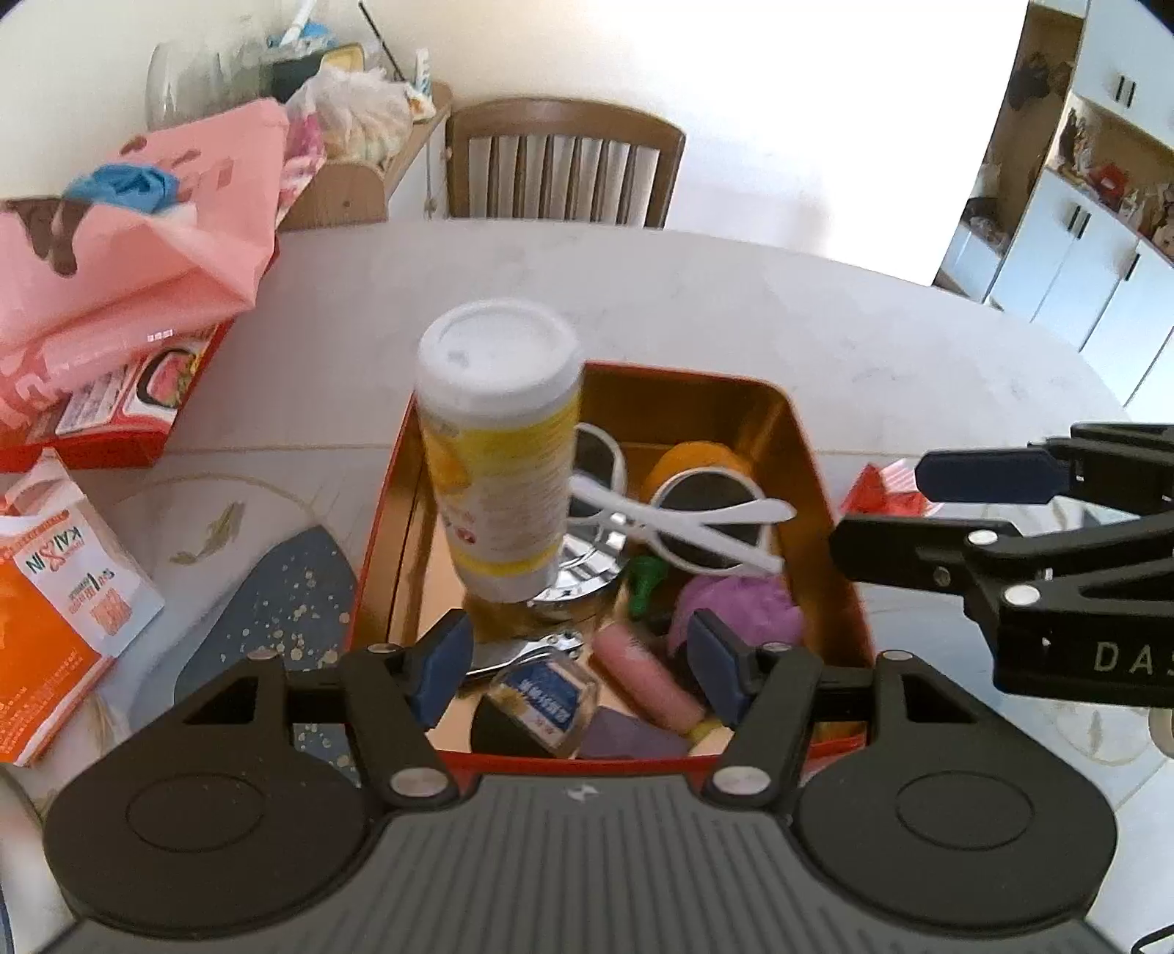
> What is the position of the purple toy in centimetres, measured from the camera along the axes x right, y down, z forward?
(5.9, 4.3, 19.2)
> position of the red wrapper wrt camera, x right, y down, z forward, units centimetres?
(17.4, 0.2, 28.5)
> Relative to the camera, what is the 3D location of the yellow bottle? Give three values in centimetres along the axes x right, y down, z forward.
(-2.0, -1.0, 13.8)
